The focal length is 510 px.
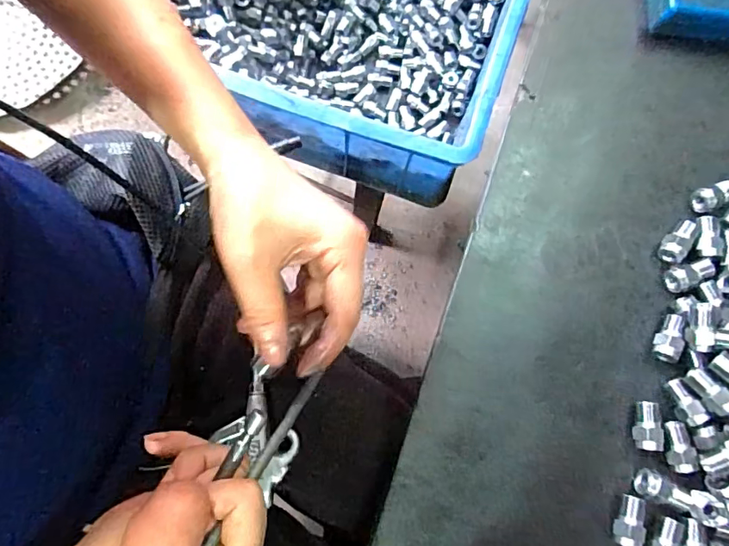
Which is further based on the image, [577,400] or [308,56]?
[308,56]

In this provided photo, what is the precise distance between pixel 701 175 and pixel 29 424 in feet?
1.505

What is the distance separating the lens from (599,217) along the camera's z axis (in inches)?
13.90

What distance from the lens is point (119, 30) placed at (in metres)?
0.267

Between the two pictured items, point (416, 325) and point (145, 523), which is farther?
point (416, 325)

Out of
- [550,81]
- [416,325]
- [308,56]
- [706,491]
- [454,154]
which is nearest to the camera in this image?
[706,491]

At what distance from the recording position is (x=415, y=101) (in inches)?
23.19

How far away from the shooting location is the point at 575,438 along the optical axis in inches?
12.46

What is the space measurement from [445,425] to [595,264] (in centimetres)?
15.1

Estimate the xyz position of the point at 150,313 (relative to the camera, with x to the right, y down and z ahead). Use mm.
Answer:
(-162, 30, 383)

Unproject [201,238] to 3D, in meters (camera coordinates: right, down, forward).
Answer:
(-0.140, -0.029, 0.433)

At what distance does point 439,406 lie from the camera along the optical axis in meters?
0.319

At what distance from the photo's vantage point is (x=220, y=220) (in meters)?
0.239

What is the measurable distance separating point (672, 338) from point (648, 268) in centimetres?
5.1

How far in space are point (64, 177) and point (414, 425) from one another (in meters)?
0.346

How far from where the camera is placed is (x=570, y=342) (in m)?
0.333

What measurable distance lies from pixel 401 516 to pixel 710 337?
0.218 meters

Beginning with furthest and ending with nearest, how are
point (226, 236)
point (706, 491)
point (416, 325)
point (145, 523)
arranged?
point (416, 325) > point (706, 491) > point (226, 236) > point (145, 523)

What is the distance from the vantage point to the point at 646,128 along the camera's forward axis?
374 millimetres

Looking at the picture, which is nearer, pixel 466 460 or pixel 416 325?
pixel 466 460

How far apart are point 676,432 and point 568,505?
3.19 inches

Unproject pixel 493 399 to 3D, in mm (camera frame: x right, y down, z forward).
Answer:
(82, 80, 322)

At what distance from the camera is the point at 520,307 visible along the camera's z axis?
0.337 meters
